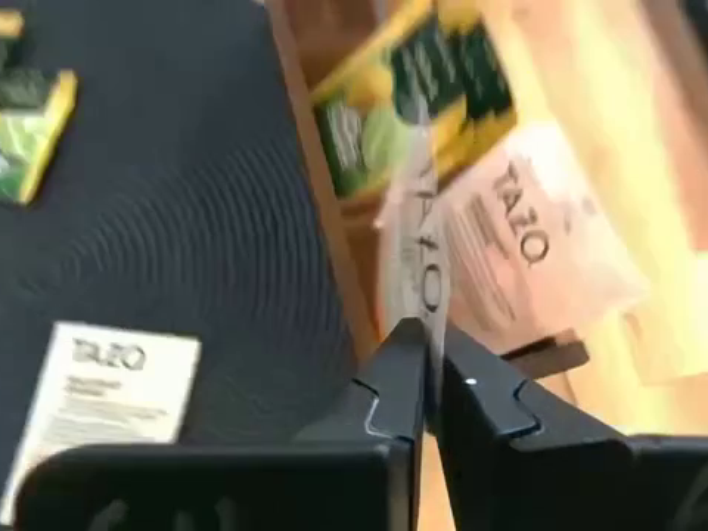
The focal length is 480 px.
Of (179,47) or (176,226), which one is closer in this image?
(176,226)

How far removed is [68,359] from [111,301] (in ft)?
0.10

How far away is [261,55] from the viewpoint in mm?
270

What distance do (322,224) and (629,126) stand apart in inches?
6.80

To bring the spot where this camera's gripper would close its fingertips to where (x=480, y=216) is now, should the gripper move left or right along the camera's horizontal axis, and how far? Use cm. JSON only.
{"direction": "right", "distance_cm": 2.8}

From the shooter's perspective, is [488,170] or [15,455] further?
[15,455]

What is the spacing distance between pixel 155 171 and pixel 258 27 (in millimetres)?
102

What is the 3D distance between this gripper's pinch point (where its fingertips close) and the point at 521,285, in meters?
0.07

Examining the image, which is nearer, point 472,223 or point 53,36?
point 472,223

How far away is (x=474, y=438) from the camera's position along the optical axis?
0.07 metres

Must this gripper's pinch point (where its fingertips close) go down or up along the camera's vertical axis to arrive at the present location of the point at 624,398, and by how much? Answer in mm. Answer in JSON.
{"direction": "down", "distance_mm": 42}

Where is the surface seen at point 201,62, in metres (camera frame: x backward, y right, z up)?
(-0.271, -0.084, 0.112)

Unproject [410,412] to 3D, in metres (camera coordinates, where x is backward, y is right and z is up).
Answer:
(-0.065, 0.008, -0.020)

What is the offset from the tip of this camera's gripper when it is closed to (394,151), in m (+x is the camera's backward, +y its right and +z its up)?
(-0.089, -0.001, 0.065)

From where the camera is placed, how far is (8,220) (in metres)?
0.25

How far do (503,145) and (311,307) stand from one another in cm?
11.4

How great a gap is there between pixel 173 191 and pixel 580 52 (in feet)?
0.77

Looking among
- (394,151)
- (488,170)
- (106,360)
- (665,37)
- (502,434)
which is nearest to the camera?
(502,434)

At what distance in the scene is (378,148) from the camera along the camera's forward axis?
0.20 meters

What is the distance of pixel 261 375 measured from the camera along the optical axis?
220 mm

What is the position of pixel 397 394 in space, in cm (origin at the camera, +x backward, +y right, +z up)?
(-6.9, 0.6, -1.9)

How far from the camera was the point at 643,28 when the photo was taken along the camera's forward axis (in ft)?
0.87

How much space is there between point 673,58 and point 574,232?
18.4 centimetres

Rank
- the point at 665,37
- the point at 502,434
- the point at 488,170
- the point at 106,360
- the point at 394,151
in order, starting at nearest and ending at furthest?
1. the point at 502,434
2. the point at 488,170
3. the point at 394,151
4. the point at 106,360
5. the point at 665,37

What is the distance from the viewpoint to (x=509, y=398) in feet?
0.22

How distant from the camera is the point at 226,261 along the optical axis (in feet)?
0.78

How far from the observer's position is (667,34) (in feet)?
0.86
